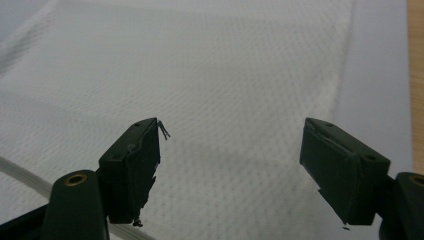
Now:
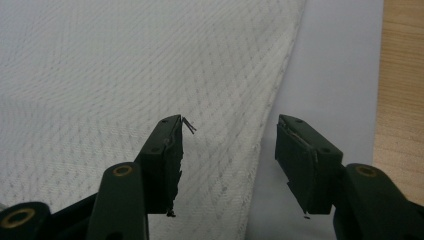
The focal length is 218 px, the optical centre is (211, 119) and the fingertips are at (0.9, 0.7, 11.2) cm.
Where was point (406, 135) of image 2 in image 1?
out of view
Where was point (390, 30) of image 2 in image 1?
[415, 83]
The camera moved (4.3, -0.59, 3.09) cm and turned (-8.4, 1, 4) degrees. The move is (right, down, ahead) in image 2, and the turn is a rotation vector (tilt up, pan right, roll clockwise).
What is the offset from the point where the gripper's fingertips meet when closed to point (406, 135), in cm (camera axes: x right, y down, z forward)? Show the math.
Same point in image 1: out of view, so can't triangulate
Depth ≈ 13.1 cm
Right of the camera = (x - centre x) * depth / focal length = (406 - 211) * 13.1 / 218 = 11.7 cm
Down from the camera = (y - centre y) * depth / focal length = (135 - 119) * 13.1 / 218 = 1.0 cm
Offset = (right, down, depth) - fingertips = (11.7, 1.0, 13.1) - (0.9, 0.7, 11.2) = (10.8, 0.3, 1.9) cm
Between the fingers? no
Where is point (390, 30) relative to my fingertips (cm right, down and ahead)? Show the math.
Same point in image 1: (415, 83)
Lens distortion: small
Without the rotation = (415, 83) rotated by (8.4, -1, -4) degrees = (412, 35)
Shift in x = 412 - 390 = 22 px
Pixels from centre = 412 - 211 = 201 px
Depth = (focal length * move right - pixels from centre * move ahead) / shift = (218 * 4.3 - 201 * 3.09) / 22 = (937.4 - 621.09) / 22 = 316.31 / 22 = 14.4 cm
Right of the camera = (x - centre x) * depth / focal length = (390 - 211) * 14.4 / 218 = 11.8 cm
Down from the camera = (y - centre y) * depth / focal length = (30 - 119) * 14.4 / 218 = -5.9 cm
Offset = (right, down, depth) - fingertips = (11.8, -5.9, 14.4) - (0.9, 0.7, 11.2) = (10.9, -6.6, 3.2) cm
Between the fingers? no
